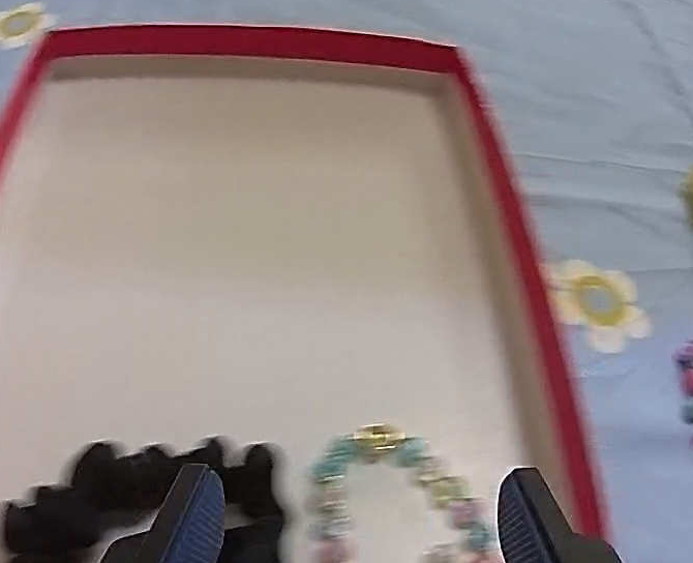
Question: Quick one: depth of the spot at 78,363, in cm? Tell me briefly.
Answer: In this image, the depth of the spot at 78,363 is roughly 20.7 cm.

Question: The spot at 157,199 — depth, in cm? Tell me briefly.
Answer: The z-distance from the camera to the spot at 157,199 is 25.5 cm.

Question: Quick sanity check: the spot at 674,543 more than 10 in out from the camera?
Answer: No

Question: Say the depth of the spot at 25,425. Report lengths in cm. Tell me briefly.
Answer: Seen from the camera, the spot at 25,425 lies at a depth of 19.0 cm.

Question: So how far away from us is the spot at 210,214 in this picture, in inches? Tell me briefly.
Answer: The spot at 210,214 lies at roughly 10.0 in from the camera.

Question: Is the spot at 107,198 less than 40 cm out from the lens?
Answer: Yes

